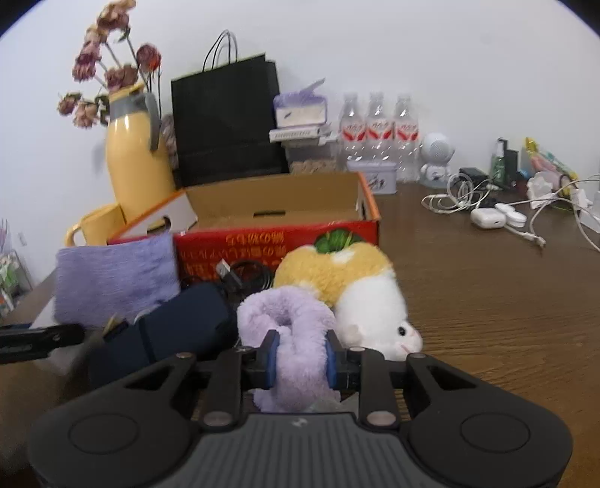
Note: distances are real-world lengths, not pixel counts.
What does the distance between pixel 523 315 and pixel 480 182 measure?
0.46 m

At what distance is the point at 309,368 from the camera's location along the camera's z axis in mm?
105

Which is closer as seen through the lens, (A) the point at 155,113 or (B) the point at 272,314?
(B) the point at 272,314

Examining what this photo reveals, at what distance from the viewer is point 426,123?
564 mm

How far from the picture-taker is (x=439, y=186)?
58.1 cm

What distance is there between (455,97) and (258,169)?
1.700 ft

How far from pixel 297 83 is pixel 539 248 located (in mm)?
610

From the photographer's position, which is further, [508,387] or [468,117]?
[468,117]

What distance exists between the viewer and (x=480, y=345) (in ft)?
0.63

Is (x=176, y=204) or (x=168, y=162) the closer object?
(x=176, y=204)

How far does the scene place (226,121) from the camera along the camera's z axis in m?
0.53

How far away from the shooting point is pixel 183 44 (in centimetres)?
50.9

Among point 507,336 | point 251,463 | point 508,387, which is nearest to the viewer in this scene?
point 251,463

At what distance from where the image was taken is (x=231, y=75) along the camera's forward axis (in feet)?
1.57

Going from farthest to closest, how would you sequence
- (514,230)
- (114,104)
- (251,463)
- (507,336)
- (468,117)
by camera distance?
(468,117) → (114,104) → (514,230) → (507,336) → (251,463)

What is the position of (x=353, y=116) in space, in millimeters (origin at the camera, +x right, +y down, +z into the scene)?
(119, -355, 566)

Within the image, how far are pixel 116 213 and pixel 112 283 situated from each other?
1.016 feet

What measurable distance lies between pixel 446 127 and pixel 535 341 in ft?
1.92

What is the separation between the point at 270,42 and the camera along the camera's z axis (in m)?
0.51

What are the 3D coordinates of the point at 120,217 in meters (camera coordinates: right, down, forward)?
(-0.360, -0.107, 0.464)

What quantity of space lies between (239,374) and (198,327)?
125 millimetres

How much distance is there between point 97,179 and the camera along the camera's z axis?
0.75m

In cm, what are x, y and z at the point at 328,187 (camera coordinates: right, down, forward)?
(4.4, -13.8, 44.6)
